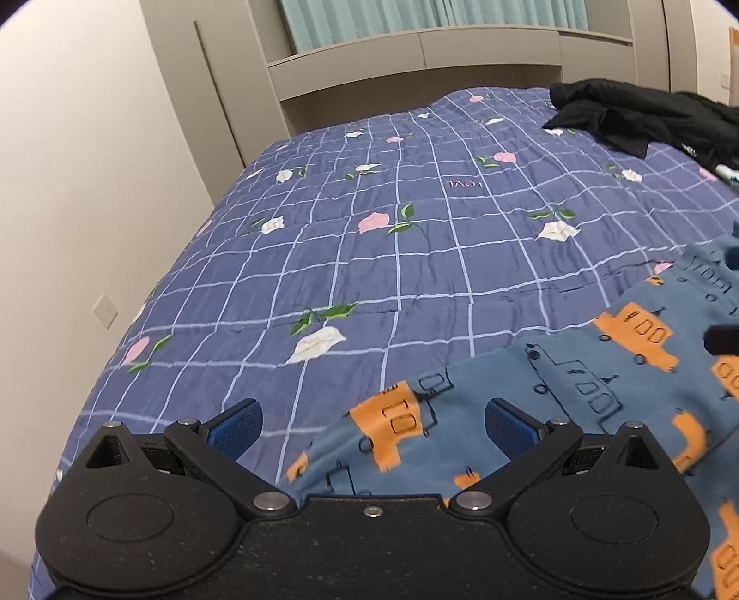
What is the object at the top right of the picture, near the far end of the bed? It is a crumpled piece of black clothing or cloth.
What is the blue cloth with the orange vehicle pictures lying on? It is lying on the bed, on top of the bedspread.
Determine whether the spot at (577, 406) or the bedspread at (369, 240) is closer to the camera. the spot at (577, 406)
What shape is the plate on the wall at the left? It is square.
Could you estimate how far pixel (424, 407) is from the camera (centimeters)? 22.2 cm
